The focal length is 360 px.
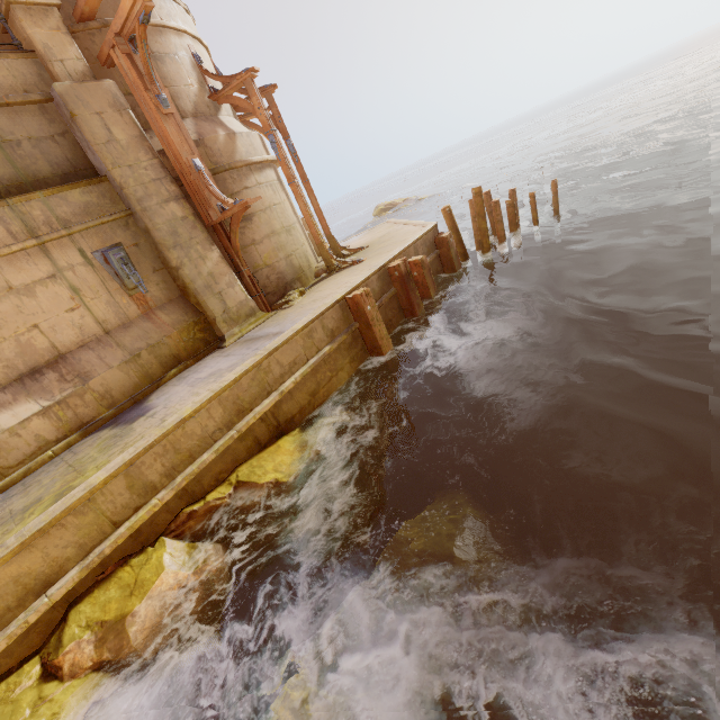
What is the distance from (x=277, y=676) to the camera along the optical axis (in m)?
4.02

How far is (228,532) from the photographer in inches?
211

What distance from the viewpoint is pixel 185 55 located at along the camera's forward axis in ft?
27.0

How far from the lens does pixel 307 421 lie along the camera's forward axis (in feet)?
22.4

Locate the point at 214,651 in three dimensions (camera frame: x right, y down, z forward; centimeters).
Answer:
(-181, 362, 446)

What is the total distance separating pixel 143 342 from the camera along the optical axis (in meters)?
7.00

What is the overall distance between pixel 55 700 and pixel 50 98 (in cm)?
883

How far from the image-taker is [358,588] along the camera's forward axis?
4.52m

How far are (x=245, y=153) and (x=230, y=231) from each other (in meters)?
2.38

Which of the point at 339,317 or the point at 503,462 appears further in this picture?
the point at 339,317

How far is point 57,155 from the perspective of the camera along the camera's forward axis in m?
6.52

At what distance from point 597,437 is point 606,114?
56.0 metres

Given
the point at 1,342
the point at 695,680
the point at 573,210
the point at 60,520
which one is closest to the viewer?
the point at 695,680

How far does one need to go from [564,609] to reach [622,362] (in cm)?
443

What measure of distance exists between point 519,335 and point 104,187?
901 centimetres

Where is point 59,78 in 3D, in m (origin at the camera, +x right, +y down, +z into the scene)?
(-5.35, -5.01, 6.40)

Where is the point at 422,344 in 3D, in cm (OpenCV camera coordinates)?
(163, -40, 941)

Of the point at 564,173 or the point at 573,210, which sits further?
the point at 564,173

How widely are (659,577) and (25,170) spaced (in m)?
10.5

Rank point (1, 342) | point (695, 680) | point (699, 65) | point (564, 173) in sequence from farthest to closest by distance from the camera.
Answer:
point (699, 65) → point (564, 173) → point (1, 342) → point (695, 680)

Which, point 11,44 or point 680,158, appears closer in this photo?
point 11,44

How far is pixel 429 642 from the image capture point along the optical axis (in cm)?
321

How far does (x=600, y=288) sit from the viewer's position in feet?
28.0
